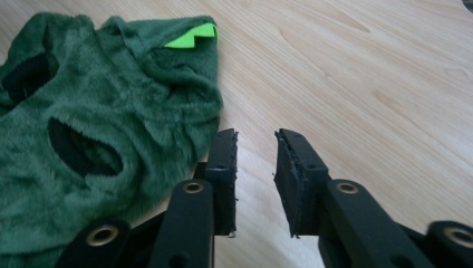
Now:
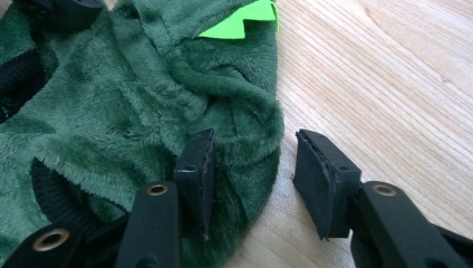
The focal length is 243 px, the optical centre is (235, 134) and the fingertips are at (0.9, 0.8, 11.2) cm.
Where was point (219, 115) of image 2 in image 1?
[178, 98]
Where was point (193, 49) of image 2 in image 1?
[160, 55]
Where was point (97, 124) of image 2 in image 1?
[91, 100]
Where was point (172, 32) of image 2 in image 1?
[145, 44]
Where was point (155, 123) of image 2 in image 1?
[130, 97]
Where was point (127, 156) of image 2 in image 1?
[113, 119]
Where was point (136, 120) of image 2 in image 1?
[117, 96]
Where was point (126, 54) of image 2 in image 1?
[111, 58]
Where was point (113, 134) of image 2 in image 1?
[102, 105]
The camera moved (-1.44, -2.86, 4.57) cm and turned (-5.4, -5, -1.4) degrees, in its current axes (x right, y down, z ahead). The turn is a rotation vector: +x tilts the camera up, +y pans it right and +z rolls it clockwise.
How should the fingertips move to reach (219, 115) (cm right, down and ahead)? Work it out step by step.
Same point in image 1: (178, 98)
Lens distortion: small
Corrected for the turn = (178, 98) rotated by (5.4, 5, 1.4) degrees = (200, 74)
Shift in y = 74 − 115 = -41 px
Pixels from centre = 74 − 134 = -60 px
Depth = (focal length × move down − pixels from centre × move ahead) / shift = (243 × (-2.86) − (-60) × 4.57) / (-41) = (-694.98 − (-274.2)) / (-41) = -420.78 / (-41) = 10.3 cm
Right of the camera = (x − centre x) × depth / focal length = (219 − 235) × 10.3 / 243 = -0.7 cm
Down from the camera = (y − centre y) × depth / focal length = (115 − 134) × 10.3 / 243 = -0.8 cm
From the fingertips = (right, down, depth) − fingertips = (-0.7, -0.8, 10.3) − (0.9, 0.8, 11.2) = (-1.6, -1.6, -0.9) cm
Between the fingers? no
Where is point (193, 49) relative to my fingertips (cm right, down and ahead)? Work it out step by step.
Same point in image 1: (160, 55)
Lens distortion: small
Corrected for the turn = (160, 55) rotated by (5.4, 5, 1.4) degrees = (183, 29)
Shift in y = 29 − 49 = -20 px
Pixels from centre = 29 − 134 = -105 px
Depth = (focal length × move down − pixels from centre × move ahead) / shift = (243 × (-2.86) − (-105) × 4.57) / (-20) = (-694.98 − (-479.85)) / (-20) = -215.13 / (-20) = 10.8 cm
Right of the camera = (x − centre x) × depth / focal length = (193 − 235) × 10.8 / 243 = -1.9 cm
Down from the camera = (y − centre y) × depth / focal length = (49 − 134) × 10.8 / 243 = -3.8 cm
From the fingertips = (right, down, depth) − fingertips = (-1.9, -3.8, 10.8) − (0.9, 0.8, 11.2) = (-2.8, -4.6, -0.4) cm
Between the fingers? no
